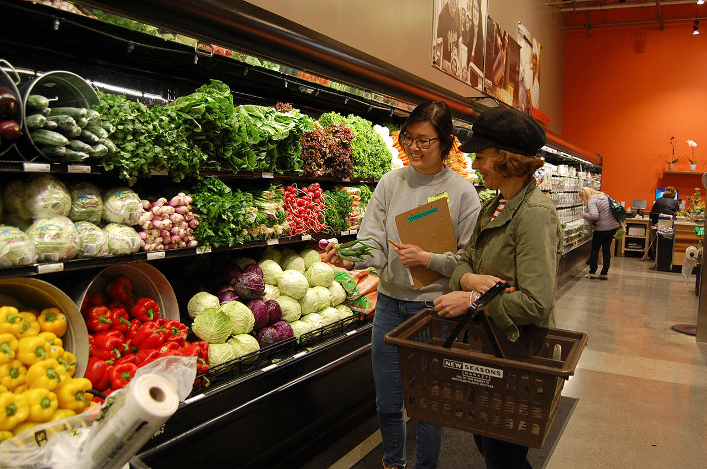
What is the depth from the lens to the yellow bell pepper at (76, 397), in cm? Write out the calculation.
Edges: (56, 395), (92, 395)
Actual span parallel to the image plane ≈ 12.6 cm
Span in the image = 92 − 56 = 36 px
Focal length ≈ 520 px
Distance from the camera = focal length × actual span ÷ span in the image = 520 × 12.6 ÷ 36 = 182.0 cm
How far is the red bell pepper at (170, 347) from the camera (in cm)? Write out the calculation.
Edges: (157, 349), (178, 343)
Actual span parallel to the image plane ≈ 11.1 cm
Span in the image = √((178 − 157)² + (349 − 343)²) = 22 px
Distance from the camera = focal length × actual span ÷ span in the image = 520 × 11.1 ÷ 22 = 262.4 cm
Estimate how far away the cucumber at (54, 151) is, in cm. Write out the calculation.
Edges: (39, 149), (66, 150)
Actual span parallel to the image plane ≈ 11.4 cm
Span in the image = √((66 − 39)² + (150 − 149)²) = 27 px
Distance from the camera = focal length × actual span ÷ span in the image = 520 × 11.4 ÷ 27 = 219.6 cm
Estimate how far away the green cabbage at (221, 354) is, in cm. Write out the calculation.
Edges: (208, 355), (235, 356)
Actual span parallel to the image plane ≈ 15.2 cm
Span in the image = √((235 − 208)² + (356 − 355)²) = 27 px
Distance from the camera = focal length × actual span ÷ span in the image = 520 × 15.2 ÷ 27 = 292.7 cm
